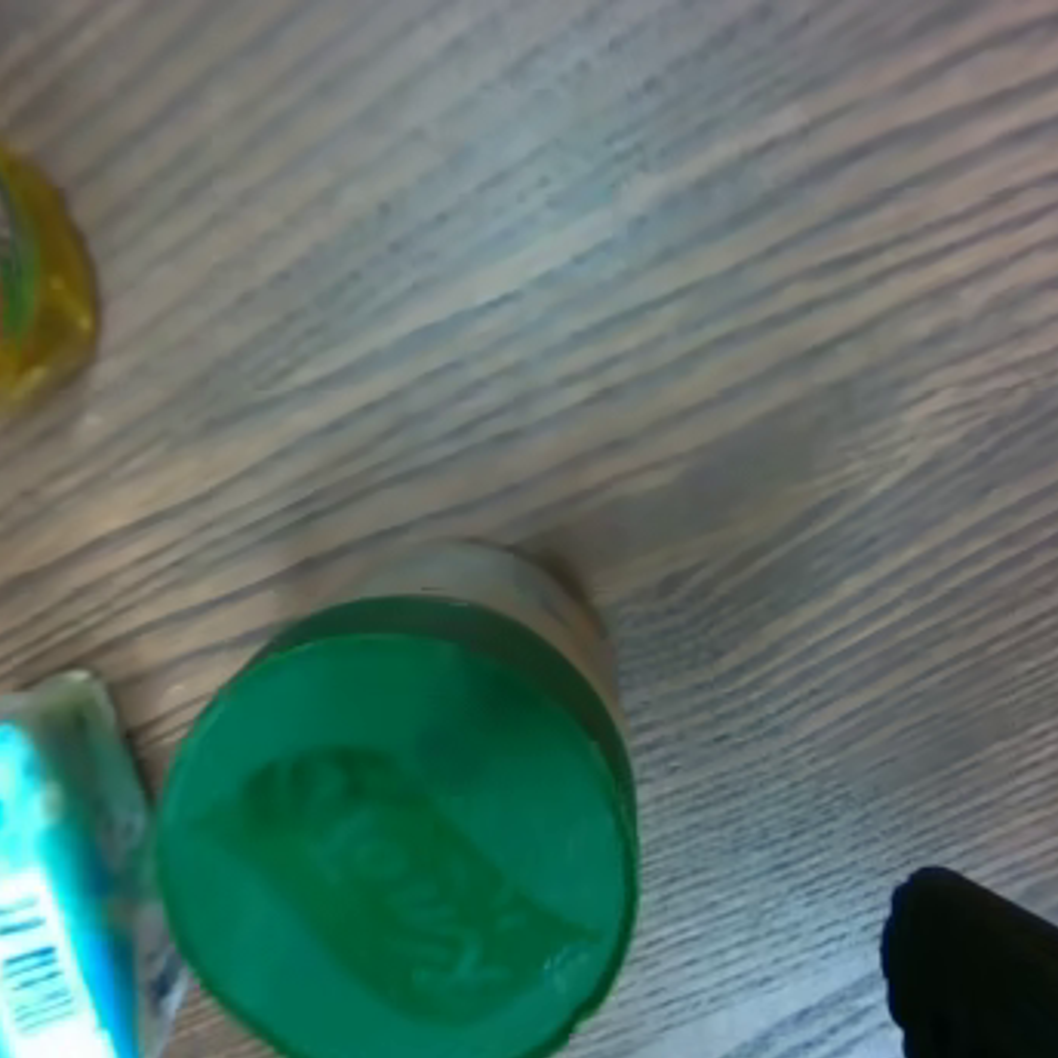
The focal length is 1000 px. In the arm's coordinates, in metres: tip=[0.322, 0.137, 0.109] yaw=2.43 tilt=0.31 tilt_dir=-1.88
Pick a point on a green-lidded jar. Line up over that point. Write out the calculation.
Green-lidded jar: pixel (398, 841)
Where the gripper would land: (446, 779)
Gap right in the image ≈ -0.007 m
Gap up in the image ≈ -0.009 m
Image right, in the arm's axes = (cos(yaw), sin(yaw)) = (cos(2.43), sin(2.43)) = (-0.757, 0.653)
Image up, in the arm's axes = (-sin(yaw), cos(yaw)) = (-0.653, -0.757)
Move = gap right × image right + gap up × image up = -0.007 × (-0.757, 0.653) + (-0.009) × (-0.653, -0.757) = (0.011, 0.002) m
Goal = tip + move = (0.322, 0.137) + (0.011, 0.002) = (0.333, 0.139) m
Distance to move = √(0.011² + 0.002²) = 0.011 m
Lined up before moving (within 0.02 m)? 0.011 < 0.02, so yes
